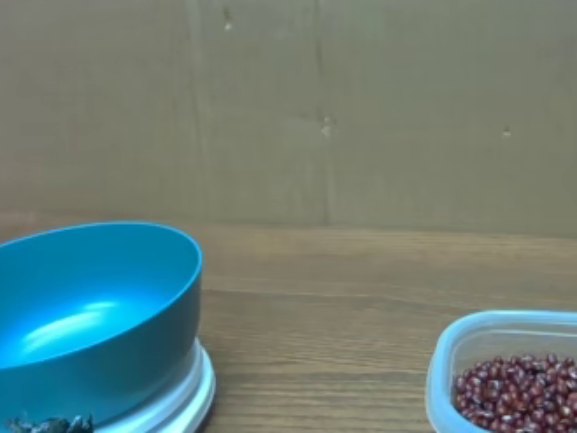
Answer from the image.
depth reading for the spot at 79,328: 16.5 inches.
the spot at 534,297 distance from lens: 18.6 inches.
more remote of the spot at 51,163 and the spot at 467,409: The spot at 51,163.
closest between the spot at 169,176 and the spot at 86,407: The spot at 86,407.
